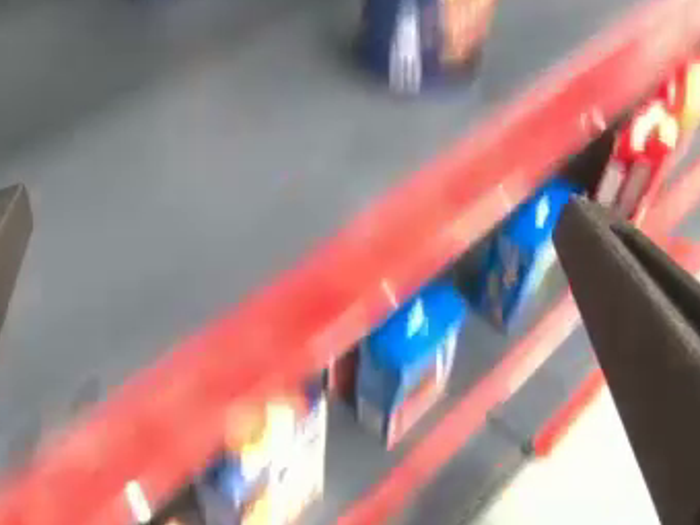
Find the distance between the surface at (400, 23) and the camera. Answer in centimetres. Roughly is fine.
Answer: Looks like 35 centimetres.
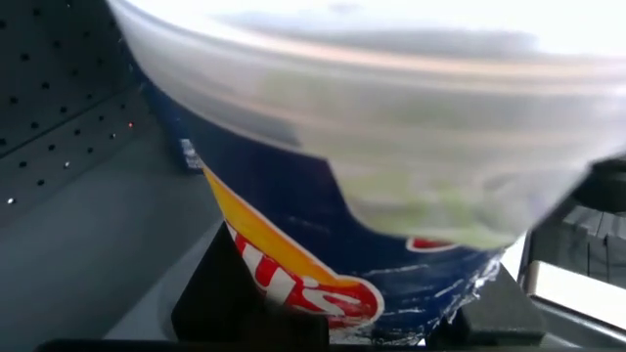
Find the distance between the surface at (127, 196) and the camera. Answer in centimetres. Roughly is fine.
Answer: Looks like 31 centimetres.
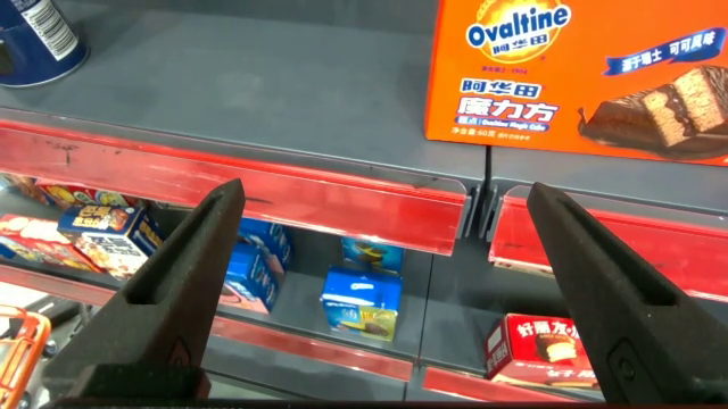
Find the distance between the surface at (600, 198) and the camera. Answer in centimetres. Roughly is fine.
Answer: Looks like 20 centimetres.
